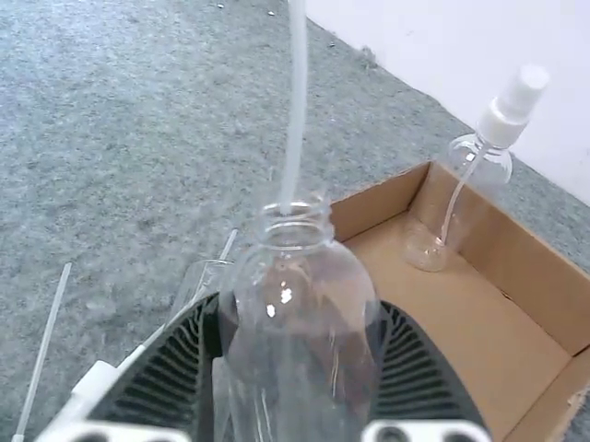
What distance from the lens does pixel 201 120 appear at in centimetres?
35.1

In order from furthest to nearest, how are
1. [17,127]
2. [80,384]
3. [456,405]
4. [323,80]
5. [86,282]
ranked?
[323,80] → [17,127] → [86,282] → [80,384] → [456,405]

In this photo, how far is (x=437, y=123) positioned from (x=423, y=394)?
0.40 metres

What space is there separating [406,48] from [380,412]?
0.49 m

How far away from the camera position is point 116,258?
24.6 cm

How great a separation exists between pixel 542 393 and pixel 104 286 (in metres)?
0.26

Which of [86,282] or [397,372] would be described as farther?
[86,282]

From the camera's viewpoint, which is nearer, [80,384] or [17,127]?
[80,384]

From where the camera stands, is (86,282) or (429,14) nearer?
(86,282)

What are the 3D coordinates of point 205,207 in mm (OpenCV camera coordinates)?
(-67, -10, 284)

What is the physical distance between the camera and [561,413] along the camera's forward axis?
188mm

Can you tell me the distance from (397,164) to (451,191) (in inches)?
4.37

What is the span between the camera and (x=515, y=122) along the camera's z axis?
21.9 cm

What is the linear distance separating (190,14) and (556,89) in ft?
1.27

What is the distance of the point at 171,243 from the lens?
0.26 m

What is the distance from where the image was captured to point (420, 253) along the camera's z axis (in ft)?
0.94

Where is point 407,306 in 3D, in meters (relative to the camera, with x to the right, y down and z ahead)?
(0.066, 0.054, 0.264)

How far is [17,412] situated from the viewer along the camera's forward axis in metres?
0.18

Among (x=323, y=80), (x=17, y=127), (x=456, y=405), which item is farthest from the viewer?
(x=323, y=80)

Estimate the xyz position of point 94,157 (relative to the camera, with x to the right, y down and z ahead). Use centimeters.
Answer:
(-14.8, -4.5, 29.5)

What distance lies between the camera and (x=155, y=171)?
0.977ft

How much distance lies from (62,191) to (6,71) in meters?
0.16

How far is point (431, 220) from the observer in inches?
11.54
